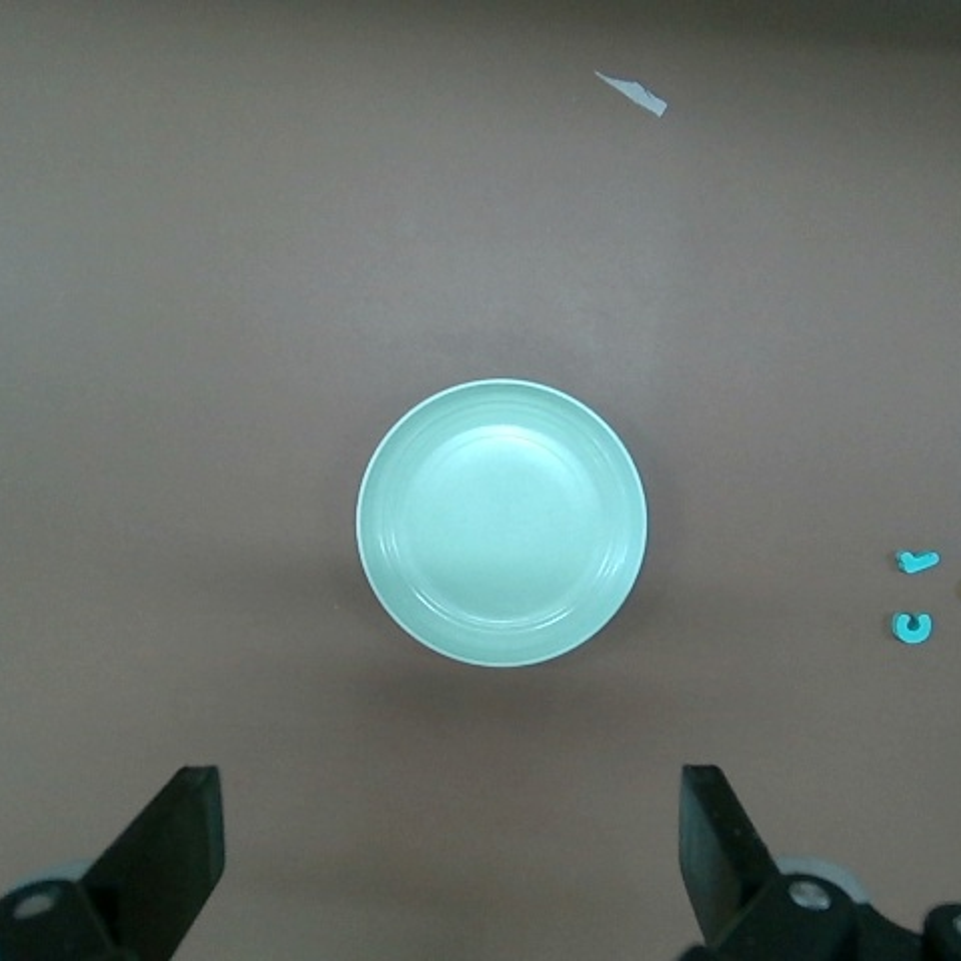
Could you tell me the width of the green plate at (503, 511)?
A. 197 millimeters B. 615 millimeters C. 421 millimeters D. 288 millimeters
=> A
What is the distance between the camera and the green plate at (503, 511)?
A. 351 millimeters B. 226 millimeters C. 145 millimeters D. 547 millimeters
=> D
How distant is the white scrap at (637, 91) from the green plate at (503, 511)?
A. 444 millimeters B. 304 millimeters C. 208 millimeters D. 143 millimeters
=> B
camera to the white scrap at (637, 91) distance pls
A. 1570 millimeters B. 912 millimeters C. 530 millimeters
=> C
